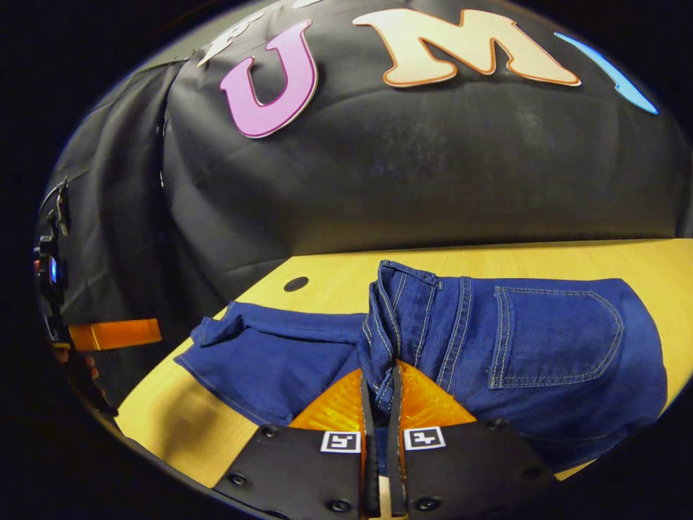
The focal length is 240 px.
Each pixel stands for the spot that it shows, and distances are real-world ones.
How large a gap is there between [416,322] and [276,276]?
37.2 centimetres

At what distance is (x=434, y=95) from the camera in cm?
24.7

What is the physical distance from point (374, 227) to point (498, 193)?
0.763 feet

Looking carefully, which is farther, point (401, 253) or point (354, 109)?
point (401, 253)

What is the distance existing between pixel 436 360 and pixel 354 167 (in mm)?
350

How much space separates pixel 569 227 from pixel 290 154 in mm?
546

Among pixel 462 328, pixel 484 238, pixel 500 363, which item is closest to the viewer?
pixel 500 363

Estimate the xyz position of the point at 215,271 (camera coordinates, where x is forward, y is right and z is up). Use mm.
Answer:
(679, -438, -38)

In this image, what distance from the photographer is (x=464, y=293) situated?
0.184 meters

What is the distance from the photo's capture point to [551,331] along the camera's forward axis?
11.7 cm

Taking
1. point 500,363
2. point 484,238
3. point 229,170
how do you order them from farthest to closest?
point 229,170, point 484,238, point 500,363

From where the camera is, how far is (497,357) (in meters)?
0.123

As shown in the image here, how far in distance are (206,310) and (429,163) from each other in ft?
2.615

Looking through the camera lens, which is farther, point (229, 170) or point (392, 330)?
point (229, 170)

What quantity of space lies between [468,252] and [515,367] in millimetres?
287

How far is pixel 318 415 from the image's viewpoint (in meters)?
0.079

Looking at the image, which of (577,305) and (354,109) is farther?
(354,109)

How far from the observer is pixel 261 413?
0.140 meters

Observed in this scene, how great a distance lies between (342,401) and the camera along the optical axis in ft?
0.295

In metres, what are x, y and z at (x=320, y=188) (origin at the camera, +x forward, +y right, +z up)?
(0.418, -0.051, 0.152)

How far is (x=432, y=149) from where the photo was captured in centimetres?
30.1

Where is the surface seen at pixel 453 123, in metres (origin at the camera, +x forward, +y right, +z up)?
(0.262, 0.150, 0.235)

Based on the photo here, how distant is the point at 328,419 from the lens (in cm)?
7.6
